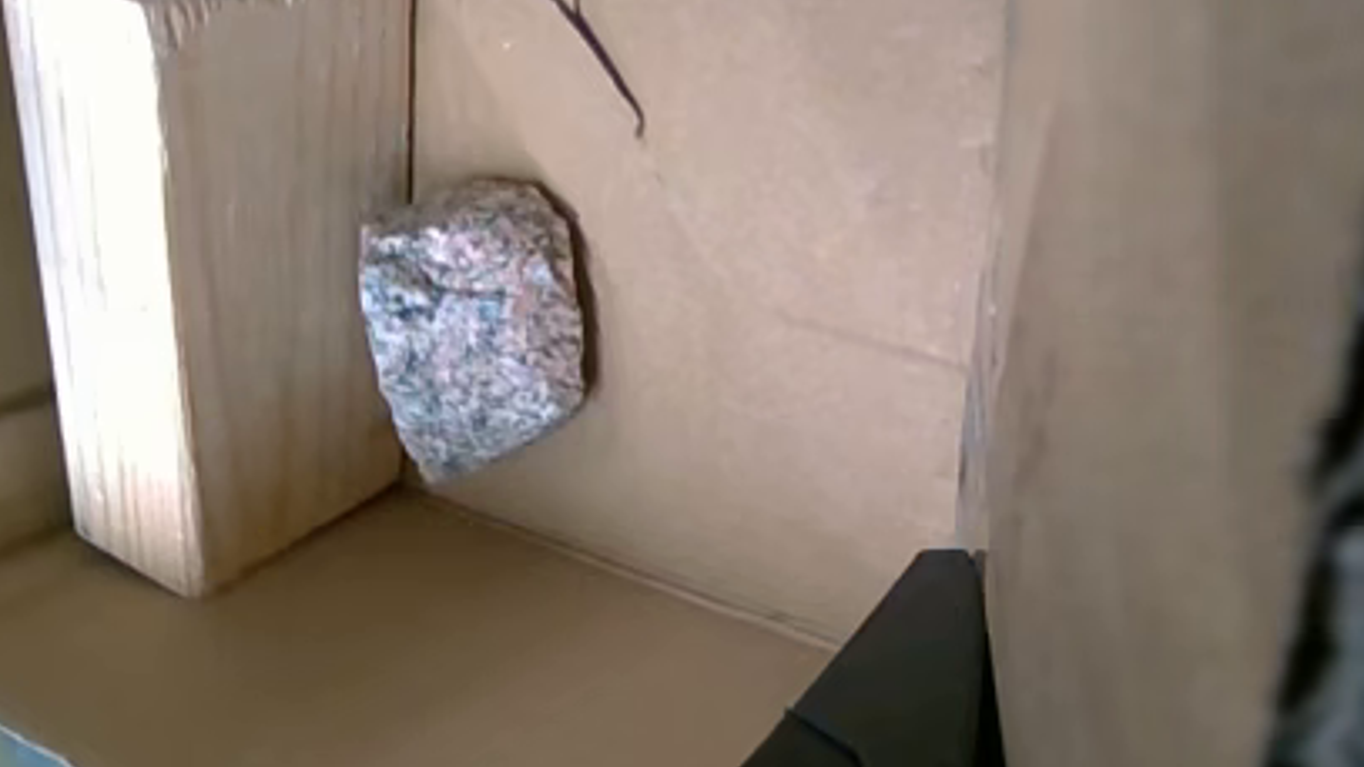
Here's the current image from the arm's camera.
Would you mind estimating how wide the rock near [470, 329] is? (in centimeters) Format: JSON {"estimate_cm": 4}
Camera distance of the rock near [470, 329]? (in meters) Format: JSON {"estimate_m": 0.25}
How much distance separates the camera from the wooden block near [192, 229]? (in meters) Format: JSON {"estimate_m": 0.22}
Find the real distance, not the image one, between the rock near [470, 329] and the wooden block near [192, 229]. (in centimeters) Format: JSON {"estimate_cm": 5}
